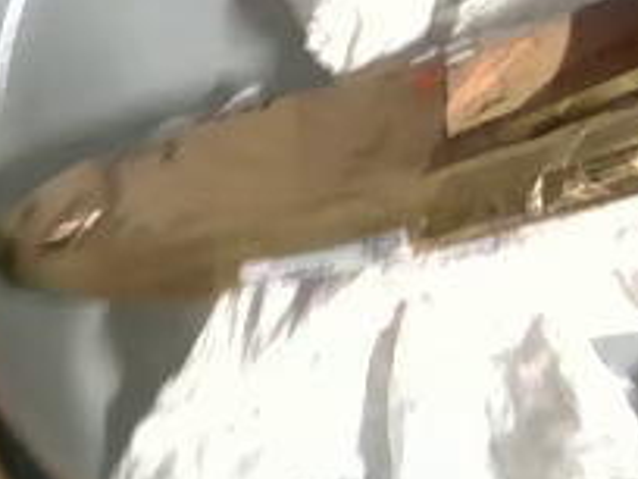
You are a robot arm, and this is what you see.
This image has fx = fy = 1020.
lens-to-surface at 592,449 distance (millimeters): 192
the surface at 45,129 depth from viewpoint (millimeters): 229
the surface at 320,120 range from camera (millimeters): 189
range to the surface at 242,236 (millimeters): 182
